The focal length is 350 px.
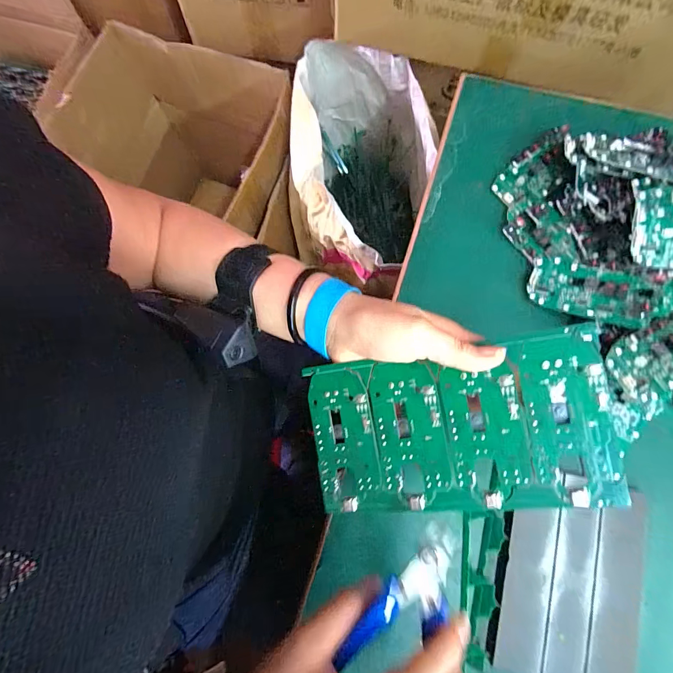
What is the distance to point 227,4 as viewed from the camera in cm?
62.2

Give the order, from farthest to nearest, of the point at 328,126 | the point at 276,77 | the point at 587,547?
the point at 328,126, the point at 276,77, the point at 587,547

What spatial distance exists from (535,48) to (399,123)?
25.7 cm

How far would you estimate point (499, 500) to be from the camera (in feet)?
0.738

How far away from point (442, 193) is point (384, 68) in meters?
0.374

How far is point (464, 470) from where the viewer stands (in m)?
0.233

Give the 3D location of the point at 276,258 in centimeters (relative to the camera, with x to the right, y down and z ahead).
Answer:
(-4.7, -6.1, 27.6)

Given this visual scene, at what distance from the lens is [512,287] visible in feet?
1.048

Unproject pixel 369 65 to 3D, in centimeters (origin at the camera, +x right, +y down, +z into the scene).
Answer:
(5.4, -45.1, 58.4)

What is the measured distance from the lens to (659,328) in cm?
26.4

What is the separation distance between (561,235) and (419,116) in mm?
360

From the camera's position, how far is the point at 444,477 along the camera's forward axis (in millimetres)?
237

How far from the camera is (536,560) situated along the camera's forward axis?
271 mm

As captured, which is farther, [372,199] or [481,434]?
[372,199]

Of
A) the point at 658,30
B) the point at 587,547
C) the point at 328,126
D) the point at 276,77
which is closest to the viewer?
the point at 587,547

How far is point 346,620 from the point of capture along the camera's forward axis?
0.209 meters

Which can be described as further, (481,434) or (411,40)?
(411,40)

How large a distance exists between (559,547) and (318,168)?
1.729ft

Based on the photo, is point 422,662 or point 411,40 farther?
point 411,40

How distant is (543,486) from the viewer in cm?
21.8

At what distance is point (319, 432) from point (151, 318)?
0.155m

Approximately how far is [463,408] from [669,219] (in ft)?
0.719

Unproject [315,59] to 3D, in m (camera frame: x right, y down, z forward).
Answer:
(-0.037, -0.482, 0.611)
